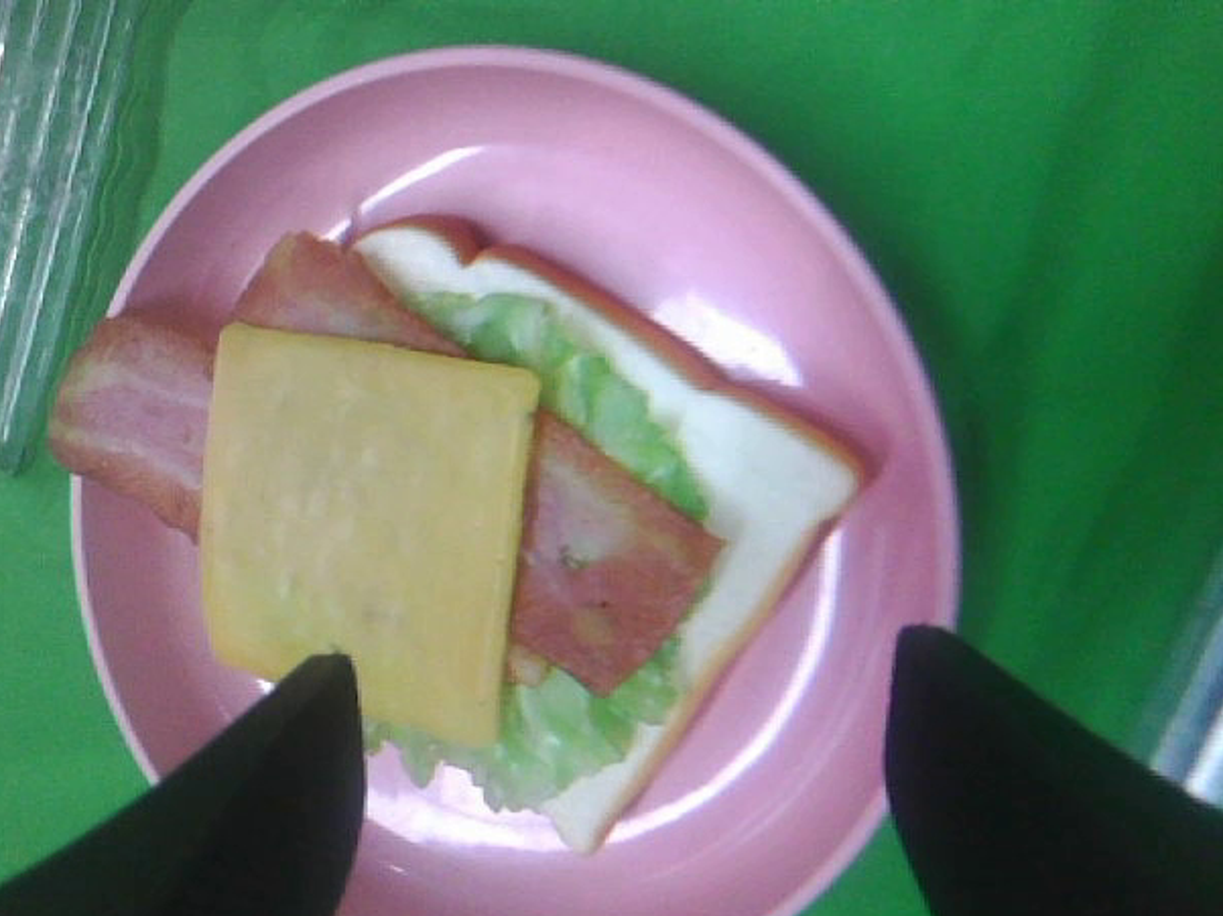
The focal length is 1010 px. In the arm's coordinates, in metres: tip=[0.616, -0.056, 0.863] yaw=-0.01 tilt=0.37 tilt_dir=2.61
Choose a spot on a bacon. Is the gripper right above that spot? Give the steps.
Bacon: pixel (616, 563)
Going straight down, the gripper lands at: (745, 517)
Offset right in the image ≈ -0.027 m
Offset up in the image ≈ -0.010 m
Image right, in the arm's axes = (cos(yaw), sin(yaw)) = (cos(-0.01), sin(-0.01)) = (1.000, -0.010)
Image up, in the arm's axes = (-sin(yaw), cos(yaw)) = (0.010, 1.000)
Move = offset right × image right + offset up × image up = -0.027 × (1.000, -0.010) + (-0.010) × (0.010, 1.000) = (-0.027, -0.010) m
Target = tip + move = (0.616, -0.056) + (-0.027, -0.010) = (0.589, -0.066) m
Distance to move = √((-0.027)² + (-0.010)²) = 0.029 m
Lined up (within 0.02 m)? 0.029 ≥ 0.02, so no
